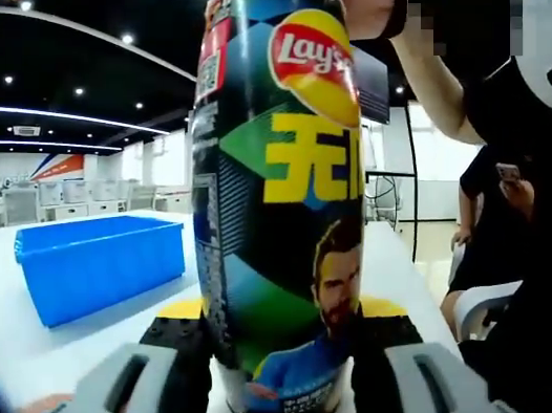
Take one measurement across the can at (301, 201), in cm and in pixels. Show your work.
Physical size ≈ 5.3 cm
Endpoints: (193, 203), (361, 201)
Size in the image = √((361 - 193)² + (203 - 201)²) = 168 px
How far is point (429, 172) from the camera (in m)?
3.953
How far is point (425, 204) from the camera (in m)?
3.998
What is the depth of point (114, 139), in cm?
496.4
